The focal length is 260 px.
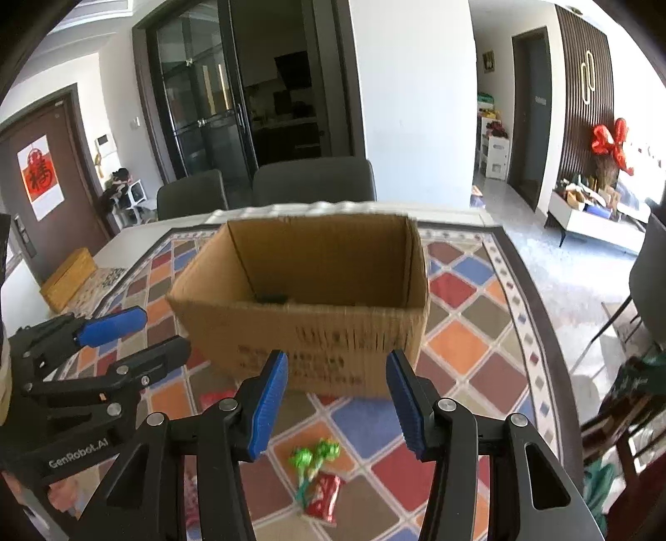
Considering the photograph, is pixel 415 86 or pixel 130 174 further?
pixel 130 174

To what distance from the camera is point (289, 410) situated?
26.5cm

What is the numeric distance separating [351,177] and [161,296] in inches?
21.92

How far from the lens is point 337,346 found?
0.629 ft

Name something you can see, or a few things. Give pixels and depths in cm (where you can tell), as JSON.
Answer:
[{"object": "tablecloth", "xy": [470, 332], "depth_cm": 31.3}, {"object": "yellow box", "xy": [69, 278]}, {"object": "red packet", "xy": [324, 497], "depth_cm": 17.4}, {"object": "open cardboard box", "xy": [291, 328], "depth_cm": 18.5}]

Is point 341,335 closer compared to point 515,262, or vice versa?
point 341,335

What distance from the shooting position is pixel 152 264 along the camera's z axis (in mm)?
561

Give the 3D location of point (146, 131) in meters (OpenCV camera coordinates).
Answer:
(-1.428, -1.169, 1.257)

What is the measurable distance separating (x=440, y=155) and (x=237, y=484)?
1437 mm

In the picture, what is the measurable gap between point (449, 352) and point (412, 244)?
151 mm

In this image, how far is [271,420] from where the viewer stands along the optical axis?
84 millimetres

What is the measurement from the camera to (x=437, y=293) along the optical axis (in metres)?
0.38

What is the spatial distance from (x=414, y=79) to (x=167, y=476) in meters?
1.42

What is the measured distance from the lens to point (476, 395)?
9.68 inches

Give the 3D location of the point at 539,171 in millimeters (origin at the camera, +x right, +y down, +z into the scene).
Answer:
(2170, -1240, 1902)

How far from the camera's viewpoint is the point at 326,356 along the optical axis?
8.07 inches

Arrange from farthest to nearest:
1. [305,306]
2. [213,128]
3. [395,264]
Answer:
[213,128]
[305,306]
[395,264]

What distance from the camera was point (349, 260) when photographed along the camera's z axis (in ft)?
1.02
